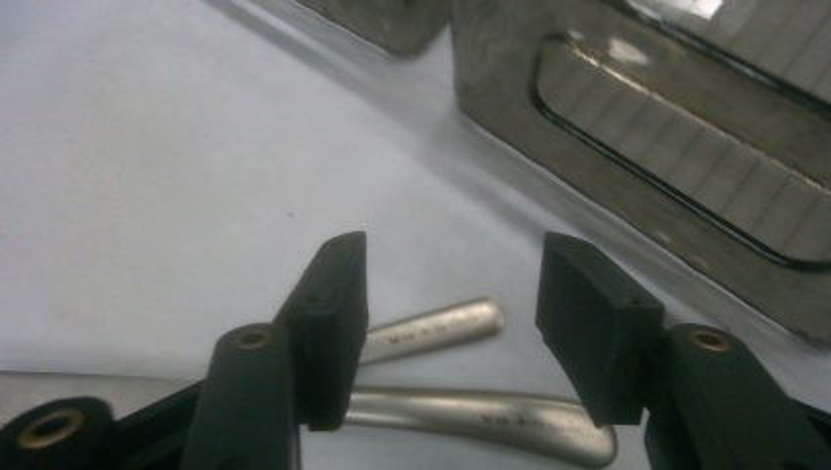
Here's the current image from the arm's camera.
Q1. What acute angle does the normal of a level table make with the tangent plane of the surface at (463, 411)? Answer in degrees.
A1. around 81 deg

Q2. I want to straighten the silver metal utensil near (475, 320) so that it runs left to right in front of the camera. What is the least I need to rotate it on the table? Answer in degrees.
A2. around 14 deg

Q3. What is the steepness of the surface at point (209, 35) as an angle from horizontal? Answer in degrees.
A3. around 0 deg

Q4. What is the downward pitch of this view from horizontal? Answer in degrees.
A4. around 71 deg

